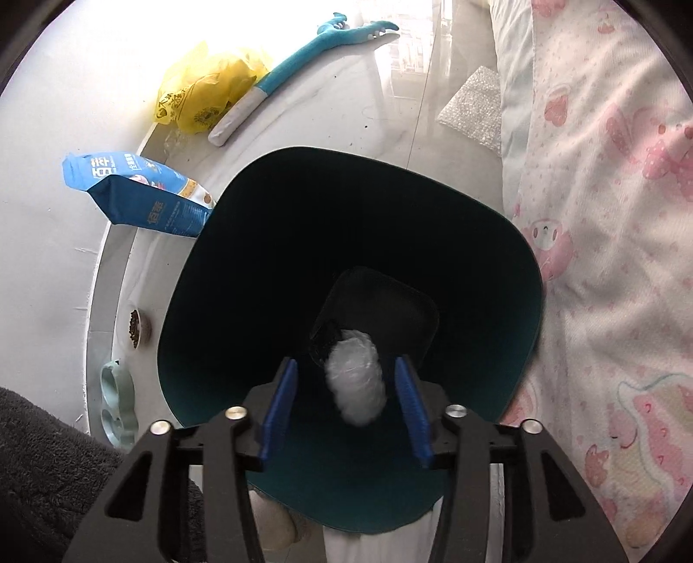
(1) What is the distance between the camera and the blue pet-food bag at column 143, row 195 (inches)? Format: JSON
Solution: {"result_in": 12.6}
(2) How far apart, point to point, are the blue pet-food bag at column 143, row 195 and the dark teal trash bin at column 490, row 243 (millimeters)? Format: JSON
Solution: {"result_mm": 470}
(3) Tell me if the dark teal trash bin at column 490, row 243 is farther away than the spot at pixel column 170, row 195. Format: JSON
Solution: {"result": false}
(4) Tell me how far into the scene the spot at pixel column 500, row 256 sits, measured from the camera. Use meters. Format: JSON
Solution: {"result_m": 0.136}
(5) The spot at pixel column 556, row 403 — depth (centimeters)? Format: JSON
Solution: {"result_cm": 7.9}
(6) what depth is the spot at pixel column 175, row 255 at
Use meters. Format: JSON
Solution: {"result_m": 0.540}
